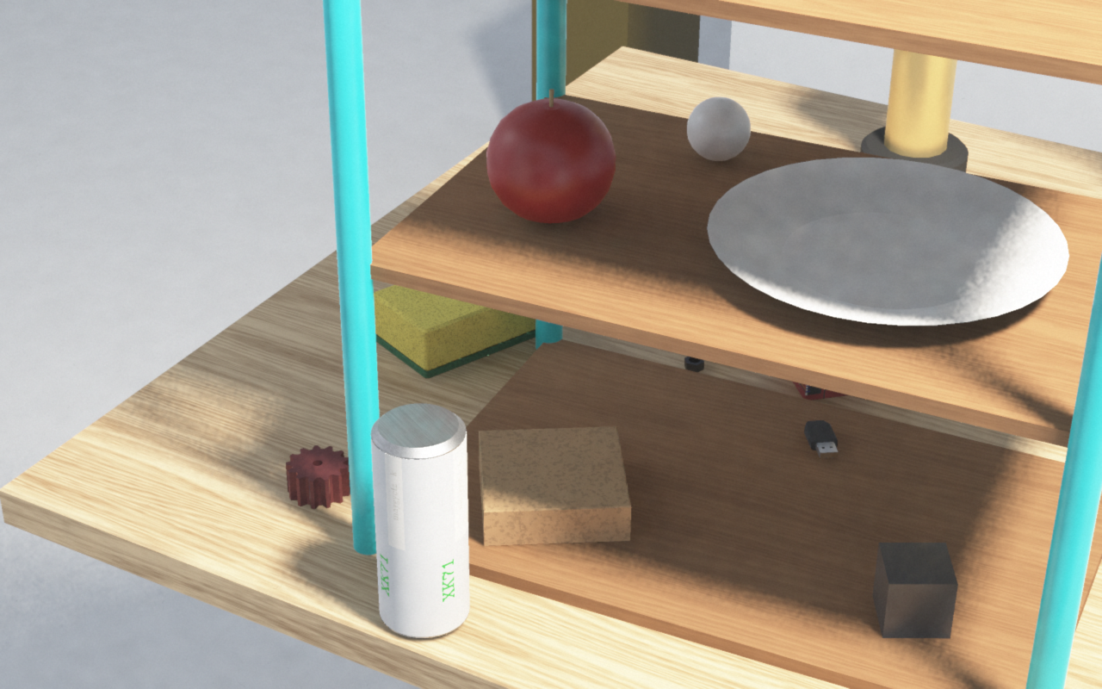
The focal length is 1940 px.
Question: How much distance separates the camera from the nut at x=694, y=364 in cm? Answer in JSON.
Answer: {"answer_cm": 137.5}

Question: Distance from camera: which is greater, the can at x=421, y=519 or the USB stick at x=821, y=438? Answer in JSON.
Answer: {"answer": "USB stick"}

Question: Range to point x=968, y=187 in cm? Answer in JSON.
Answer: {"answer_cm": 114.8}

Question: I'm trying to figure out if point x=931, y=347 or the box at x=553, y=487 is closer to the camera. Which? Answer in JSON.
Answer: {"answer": "point x=931, y=347"}

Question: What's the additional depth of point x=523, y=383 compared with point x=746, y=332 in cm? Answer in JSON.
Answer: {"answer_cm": 31.3}

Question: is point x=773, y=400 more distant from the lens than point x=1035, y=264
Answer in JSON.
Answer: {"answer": true}

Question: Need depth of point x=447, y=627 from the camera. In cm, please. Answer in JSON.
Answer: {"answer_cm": 112.1}

